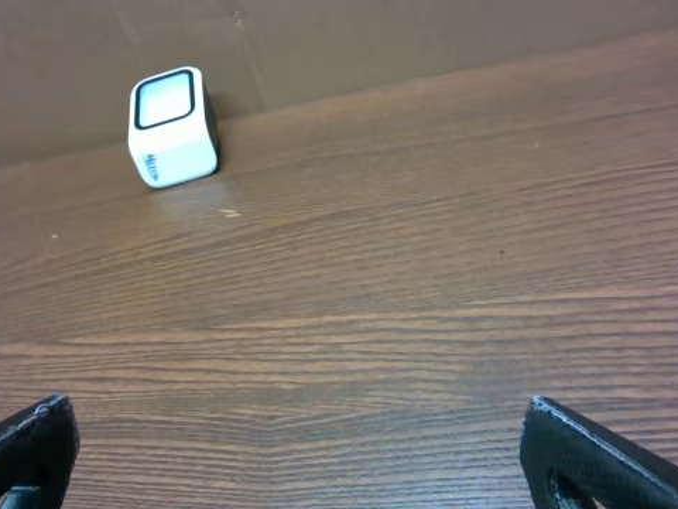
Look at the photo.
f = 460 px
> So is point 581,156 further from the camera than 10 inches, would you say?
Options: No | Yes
Yes
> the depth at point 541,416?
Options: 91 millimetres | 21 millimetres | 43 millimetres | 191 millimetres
91 millimetres
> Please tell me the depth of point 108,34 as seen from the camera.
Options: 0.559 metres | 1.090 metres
0.559 metres
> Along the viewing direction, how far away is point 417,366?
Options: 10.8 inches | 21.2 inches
10.8 inches
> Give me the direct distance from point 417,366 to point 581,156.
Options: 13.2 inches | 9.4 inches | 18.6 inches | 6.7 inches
9.4 inches
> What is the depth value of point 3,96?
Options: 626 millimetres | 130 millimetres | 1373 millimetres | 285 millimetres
626 millimetres
